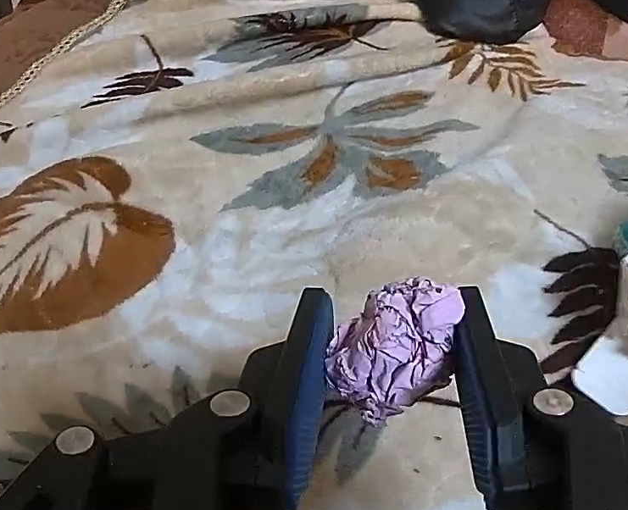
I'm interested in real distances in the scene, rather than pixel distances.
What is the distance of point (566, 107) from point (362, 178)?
19.4 cm

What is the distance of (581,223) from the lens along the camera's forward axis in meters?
0.27

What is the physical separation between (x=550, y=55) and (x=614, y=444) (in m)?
0.46

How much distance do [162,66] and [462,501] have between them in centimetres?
34.9

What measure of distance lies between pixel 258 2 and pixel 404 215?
31.4cm

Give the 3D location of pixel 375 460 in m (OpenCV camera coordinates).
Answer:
(0.020, 0.074, 0.176)

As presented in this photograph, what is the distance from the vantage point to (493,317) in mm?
215

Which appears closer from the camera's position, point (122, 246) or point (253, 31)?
point (122, 246)

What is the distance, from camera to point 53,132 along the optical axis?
0.30 metres

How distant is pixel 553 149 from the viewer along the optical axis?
1.026 feet

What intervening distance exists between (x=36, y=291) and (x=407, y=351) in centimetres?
19.4

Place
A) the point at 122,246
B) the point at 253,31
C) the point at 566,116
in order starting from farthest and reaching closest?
the point at 253,31 → the point at 566,116 → the point at 122,246

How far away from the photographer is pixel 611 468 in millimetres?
61

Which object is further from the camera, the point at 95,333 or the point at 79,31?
the point at 79,31

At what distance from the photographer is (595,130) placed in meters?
0.34

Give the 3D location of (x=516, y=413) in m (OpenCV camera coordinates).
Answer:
(0.032, 0.027, 0.078)

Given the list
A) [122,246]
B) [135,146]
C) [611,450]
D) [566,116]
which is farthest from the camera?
[566,116]

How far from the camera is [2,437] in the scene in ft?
0.58

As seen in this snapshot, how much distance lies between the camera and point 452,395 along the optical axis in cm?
19.2

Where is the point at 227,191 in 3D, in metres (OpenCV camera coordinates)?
(-0.048, -0.034, 0.283)

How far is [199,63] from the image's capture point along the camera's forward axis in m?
0.37

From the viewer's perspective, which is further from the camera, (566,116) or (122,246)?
(566,116)

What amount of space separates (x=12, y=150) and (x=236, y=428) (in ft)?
0.95
